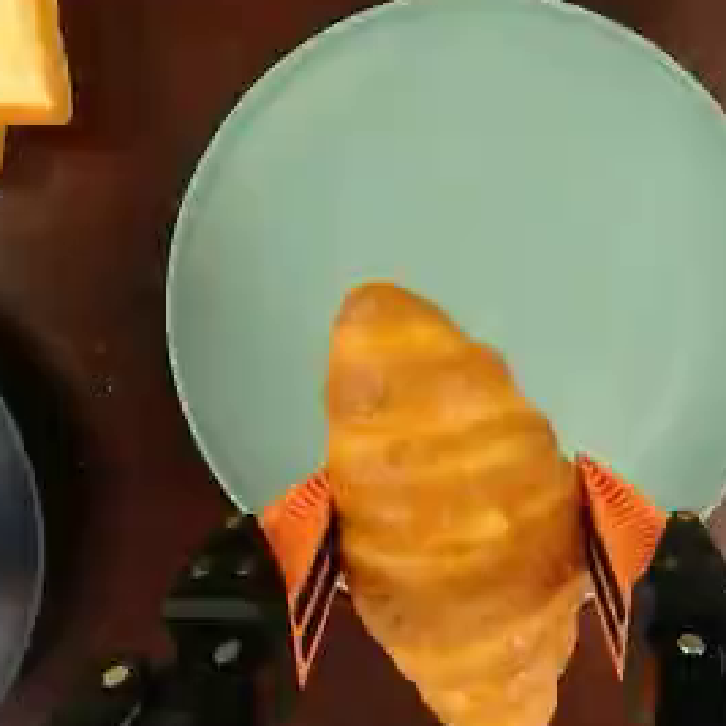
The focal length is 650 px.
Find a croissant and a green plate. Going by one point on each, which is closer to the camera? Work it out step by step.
Croissant: pixel (458, 501), depth ≈ 14.8 cm
Green plate: pixel (488, 150), depth ≈ 27.4 cm
Depths: 14.8 < 27.4
Answer: croissant
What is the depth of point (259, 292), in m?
0.272
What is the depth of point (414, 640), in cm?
15.4
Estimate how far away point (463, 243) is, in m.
0.279
